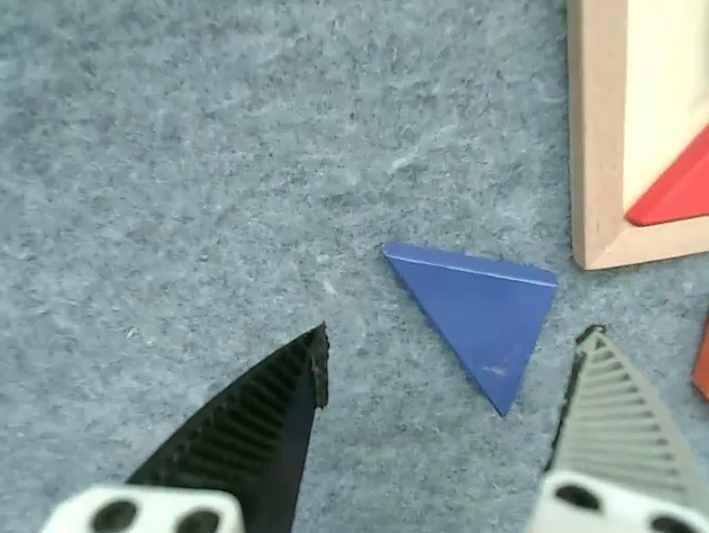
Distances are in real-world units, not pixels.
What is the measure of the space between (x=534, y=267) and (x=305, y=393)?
7.2 centimetres

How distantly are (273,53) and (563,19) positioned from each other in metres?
0.067

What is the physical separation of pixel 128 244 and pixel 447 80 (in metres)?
0.095

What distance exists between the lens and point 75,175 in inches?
5.25

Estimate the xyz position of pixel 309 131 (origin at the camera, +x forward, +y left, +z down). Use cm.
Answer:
(12.8, 1.1, -3.4)

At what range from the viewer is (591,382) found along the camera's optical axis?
0.099 m

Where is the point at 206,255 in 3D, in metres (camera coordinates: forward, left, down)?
(0.142, 0.041, -0.003)

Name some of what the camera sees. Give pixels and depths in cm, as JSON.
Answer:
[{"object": "dark blue triangle", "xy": [479, 308], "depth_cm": 13.7}]

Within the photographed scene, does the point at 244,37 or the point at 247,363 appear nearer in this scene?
the point at 244,37

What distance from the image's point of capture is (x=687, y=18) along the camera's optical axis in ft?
0.373

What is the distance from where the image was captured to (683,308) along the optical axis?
0.146 meters

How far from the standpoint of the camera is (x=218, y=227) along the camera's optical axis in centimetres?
13.9

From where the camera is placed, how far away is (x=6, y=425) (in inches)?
6.65

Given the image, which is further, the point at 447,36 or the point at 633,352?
the point at 633,352

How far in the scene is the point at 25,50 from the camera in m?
0.121

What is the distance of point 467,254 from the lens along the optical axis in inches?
5.53

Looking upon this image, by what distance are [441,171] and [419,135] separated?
11 mm

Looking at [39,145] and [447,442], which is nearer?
[39,145]
